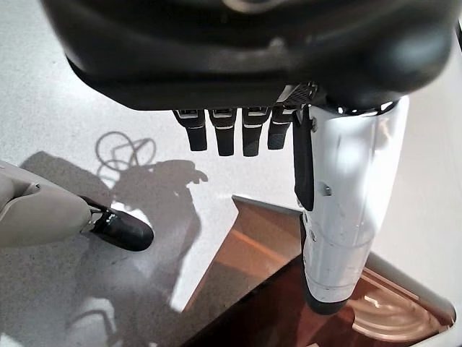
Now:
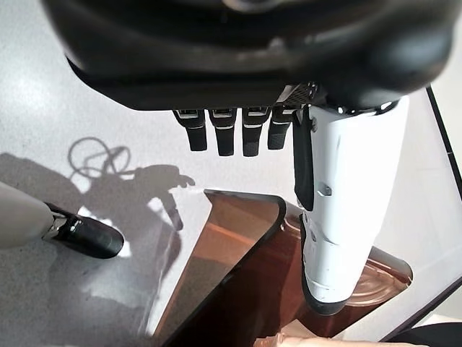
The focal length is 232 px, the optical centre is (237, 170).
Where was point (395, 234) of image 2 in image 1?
[428, 266]
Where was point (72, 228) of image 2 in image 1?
[107, 222]
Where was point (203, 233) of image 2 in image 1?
[227, 239]
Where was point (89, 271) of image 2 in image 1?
[117, 262]
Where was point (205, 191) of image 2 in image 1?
[233, 197]
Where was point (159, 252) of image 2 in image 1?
[183, 252]
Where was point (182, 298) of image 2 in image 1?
[200, 301]
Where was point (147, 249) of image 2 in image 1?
[172, 247]
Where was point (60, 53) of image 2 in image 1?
hidden
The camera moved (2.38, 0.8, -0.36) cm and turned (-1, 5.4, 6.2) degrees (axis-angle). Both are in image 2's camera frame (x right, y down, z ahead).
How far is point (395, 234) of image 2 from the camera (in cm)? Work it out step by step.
Same point in image 1: (428, 266)
Lens distortion: small
Without the rotation = (428, 266) rotated by (1, -5.4, -6.2) degrees = (401, 236)
Shift in x = 401 - 395 = 6 px, too small to triangulate
Depth by eye ≈ 94.6 cm
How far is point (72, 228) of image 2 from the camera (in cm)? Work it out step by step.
Same point in image 1: (107, 222)
Lens distortion: small
Without the rotation = (107, 222) rotated by (1, -5.4, -6.2) degrees = (84, 236)
Shift in x = 84 - 72 = 12 px
Pixels from centre = 84 - 237 = -153 px
Depth = (focal length · move right - pixels from centre · move ahead) / shift = (232 · 2.38 - (-153) · (-0.36)) / 12 = (552.16 - 55.08) / 12 = 497.08 / 12 = 41.4 cm
